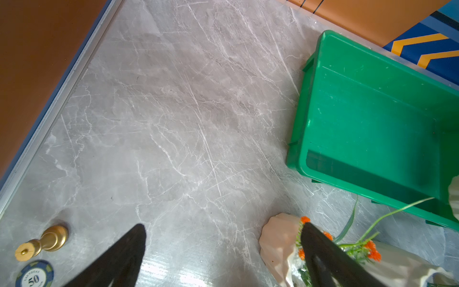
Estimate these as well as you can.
### Are the gripper fingertips closer than 54 cm to the green storage box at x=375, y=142?
Options: Yes | No
Yes

### Are the gripper fingertips closer than 20 cm to the blue poker chip?
Options: No | Yes
No

